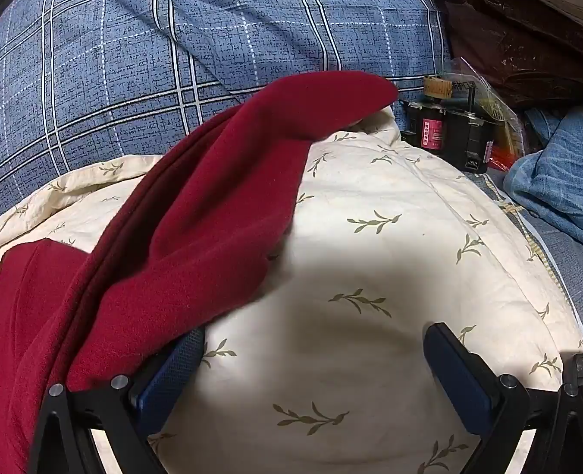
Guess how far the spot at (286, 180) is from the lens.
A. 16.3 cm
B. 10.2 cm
A
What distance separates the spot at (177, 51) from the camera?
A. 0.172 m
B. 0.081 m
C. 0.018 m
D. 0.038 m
A
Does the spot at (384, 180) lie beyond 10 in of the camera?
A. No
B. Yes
A
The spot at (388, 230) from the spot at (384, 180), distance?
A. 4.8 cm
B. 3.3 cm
A
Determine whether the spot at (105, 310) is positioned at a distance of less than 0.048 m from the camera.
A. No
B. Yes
A
